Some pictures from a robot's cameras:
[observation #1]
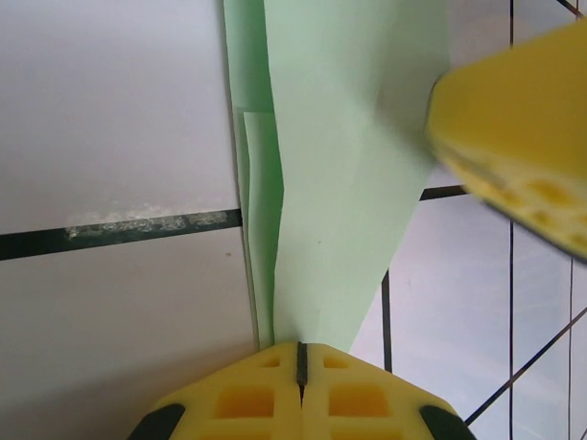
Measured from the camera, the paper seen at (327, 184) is 10 cm away.
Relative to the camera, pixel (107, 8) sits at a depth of 7 cm.
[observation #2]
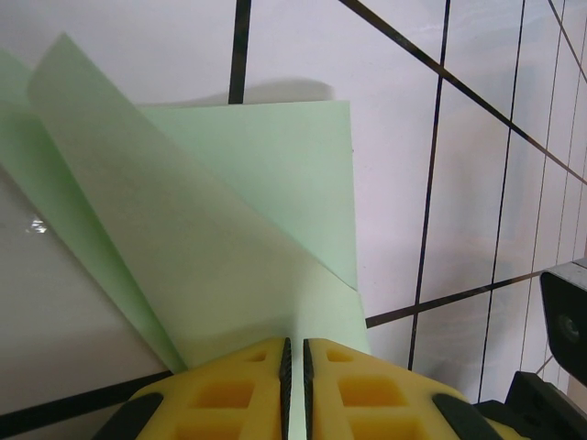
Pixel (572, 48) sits 32 cm from the camera.
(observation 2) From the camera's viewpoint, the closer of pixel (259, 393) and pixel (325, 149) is pixel (259, 393).
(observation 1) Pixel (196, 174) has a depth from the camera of 8 cm.
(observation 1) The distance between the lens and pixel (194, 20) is 8 cm.
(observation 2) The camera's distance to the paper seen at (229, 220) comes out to 8 cm.
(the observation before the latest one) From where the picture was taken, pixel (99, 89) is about 7 cm away.
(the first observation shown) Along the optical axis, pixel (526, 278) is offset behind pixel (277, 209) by 11 cm.
